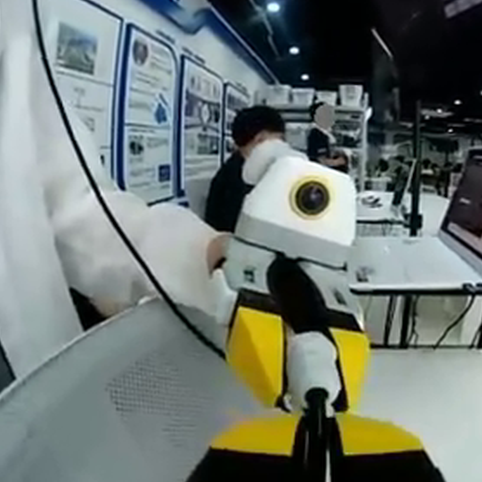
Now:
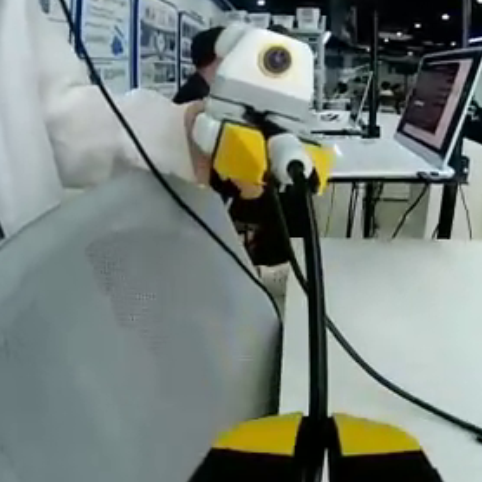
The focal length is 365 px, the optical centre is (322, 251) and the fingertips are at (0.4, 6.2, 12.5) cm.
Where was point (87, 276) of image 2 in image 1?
[107, 409]
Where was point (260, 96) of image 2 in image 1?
[292, 240]
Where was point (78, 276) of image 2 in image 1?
[97, 410]
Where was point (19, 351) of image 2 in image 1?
out of view
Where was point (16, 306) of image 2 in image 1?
[30, 453]
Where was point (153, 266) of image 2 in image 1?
[174, 395]
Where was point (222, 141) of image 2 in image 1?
[235, 330]
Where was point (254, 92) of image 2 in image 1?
[284, 235]
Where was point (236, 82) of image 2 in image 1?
[265, 223]
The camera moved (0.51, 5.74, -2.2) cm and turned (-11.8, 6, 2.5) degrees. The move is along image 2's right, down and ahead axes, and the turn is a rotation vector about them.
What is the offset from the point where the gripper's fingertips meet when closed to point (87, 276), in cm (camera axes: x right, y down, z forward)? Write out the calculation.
Same point in image 1: (107, 409)
Lens distortion: too large to triangulate
Depth by eye ≈ 20.7 cm
Right of the camera ≈ -15.7 cm
Down from the camera ≈ 1.7 cm
From the fingertips = (right, down, depth) - fingertips = (-15.7, 1.7, 20.7) - (0.4, 6.2, 12.5) = (-16.1, -4.5, 8.2) cm
Would the fingertips close on that exact spot? no
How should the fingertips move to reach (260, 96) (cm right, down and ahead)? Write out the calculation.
Same point in image 1: (292, 240)
Lens distortion: too large to triangulate
Depth by eye ≈ 25.3 cm
Right of the camera ≈ -4.6 cm
Down from the camera ≈ -11.6 cm
From the fingertips = (right, down, depth) - fingertips = (-4.6, -11.6, 25.3) - (0.4, 6.2, 12.5) = (-5.0, -17.8, 12.8) cm
Would the fingertips close on that exact spot? no
